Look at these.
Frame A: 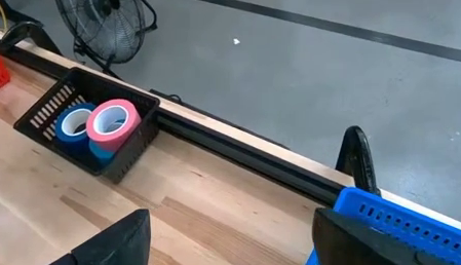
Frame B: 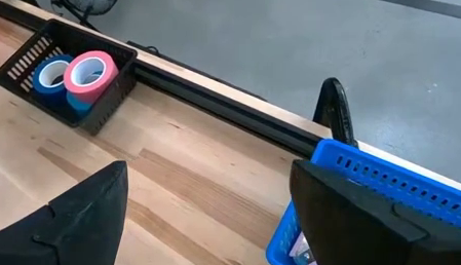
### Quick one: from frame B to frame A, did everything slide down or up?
Down

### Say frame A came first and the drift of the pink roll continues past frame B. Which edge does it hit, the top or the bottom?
The top

